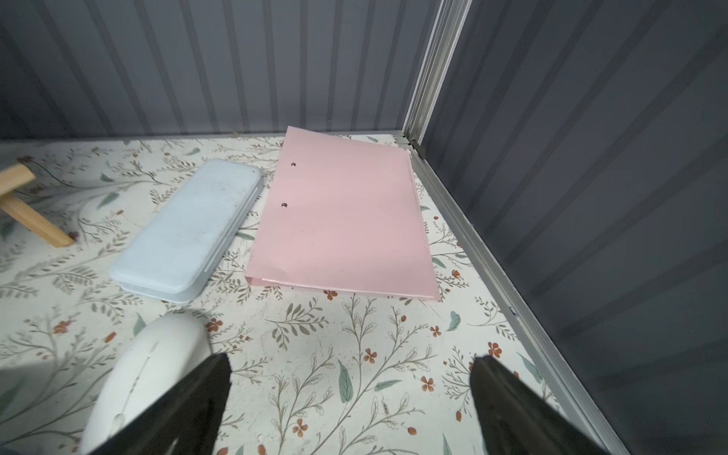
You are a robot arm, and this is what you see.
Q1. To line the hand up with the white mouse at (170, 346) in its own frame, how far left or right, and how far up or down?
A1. 6.4 inches left, 4.2 inches down

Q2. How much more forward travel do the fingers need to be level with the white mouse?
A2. Around 3.7 inches

